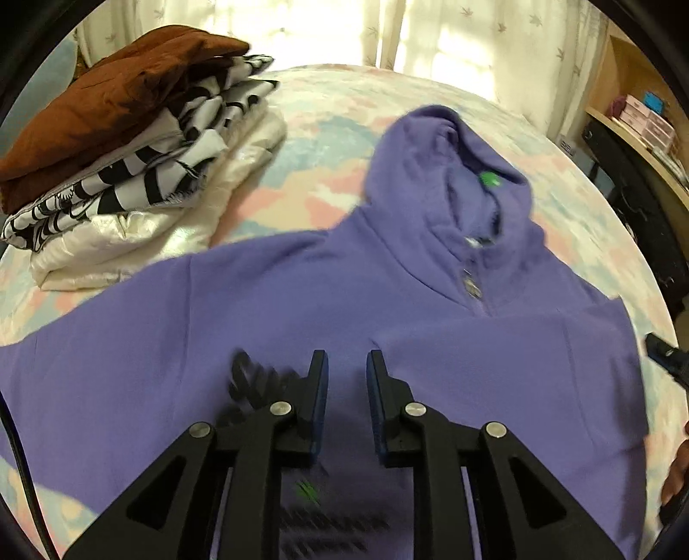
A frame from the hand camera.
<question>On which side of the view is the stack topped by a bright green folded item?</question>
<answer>Left side; the top item is brown, not green.</answer>
<question>Depth difference? pixel x=189, y=160 vs. pixel x=239, y=431. I need it in cm.</question>
<answer>7.1</answer>
<question>Which sits closer to the camera, the purple hoodie located at x=267, y=302 or pixel x=534, y=279, in this frame?</question>
<answer>purple hoodie located at x=267, y=302</answer>
<question>Does pixel x=371, y=361 or pixel x=462, y=256 sit farther from the camera?</question>
<answer>pixel x=462, y=256</answer>
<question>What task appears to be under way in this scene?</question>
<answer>Folding a purple garment.</answer>
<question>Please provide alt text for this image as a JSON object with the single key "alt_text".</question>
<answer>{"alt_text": "A purple garment lies partly folded on a patterned pastel sheet, beside a stack of folded items, with black gripper jaws in the foreground."}</answer>
<question>For the log: distance between the purple hoodie located at x=267, y=302 and pixel x=239, y=431? I need it in cm.</question>
<answer>10.7</answer>
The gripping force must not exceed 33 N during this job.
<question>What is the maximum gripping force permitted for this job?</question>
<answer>The maximum permitted gripping force is 33 N.</answer>
